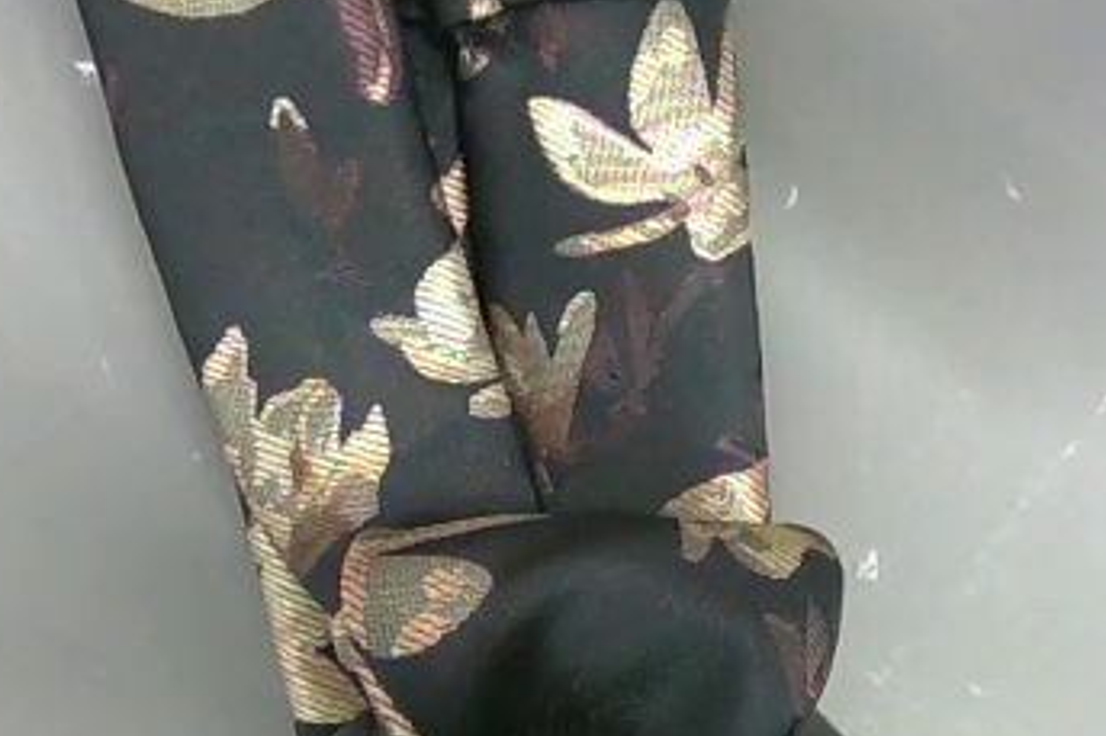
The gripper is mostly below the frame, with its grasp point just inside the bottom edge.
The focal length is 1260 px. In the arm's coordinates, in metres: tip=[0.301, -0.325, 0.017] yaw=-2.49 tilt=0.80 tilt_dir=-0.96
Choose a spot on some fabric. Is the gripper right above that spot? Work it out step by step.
Fabric: pixel (409, 11)
Going straight down, the gripper lands at: (593, 706)
Gap right in the picture ≈ -0.019 m
Gap up in the picture ≈ 0.076 m
Picture right, in the arm's axes = (cos(yaw), sin(yaw)) = (cos(-2.49), sin(-2.49)) = (-0.795, -0.606)
Picture up, in the arm's axes = (-sin(yaw), cos(yaw)) = (0.606, -0.795)
Move = gap right × picture right + gap up × picture up = -0.019 × (-0.795, -0.606) + 0.076 × (0.606, -0.795) = (0.061, -0.049) m
Goal = tip + move = (0.301, -0.325) + (0.061, -0.049) = (0.362, -0.374) m
Distance to move = √(0.061² + (-0.049)²) = 0.078 m
Lined up (within 0.02 m)? 0.078 ≥ 0.02, so no
